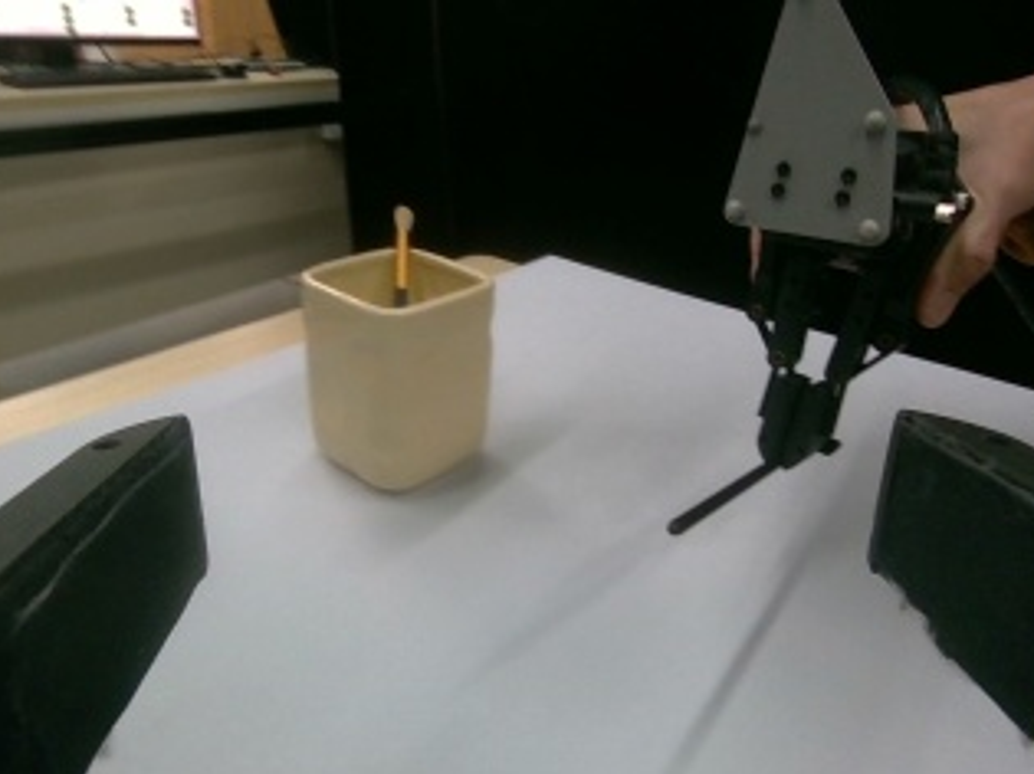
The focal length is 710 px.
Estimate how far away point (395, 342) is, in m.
0.337
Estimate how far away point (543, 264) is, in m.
0.750
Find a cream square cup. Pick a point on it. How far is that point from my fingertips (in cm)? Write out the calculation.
Where the fingertips would meet: at (532, 435), depth ≈ 11.2 cm
Cream square cup: at (395, 355), depth ≈ 34.1 cm
Forward = object depth − fingertip depth = 34.1 − 11.2 = 22.9 cm
Right of the fingertips ≈ -4.3 cm
Down from the fingertips ≈ -2.5 cm
Distance = √(forward² + right² + down²) = √(22.9² + (-4.3)² + (-2.5)²) = 23.4 cm
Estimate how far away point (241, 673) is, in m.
0.280
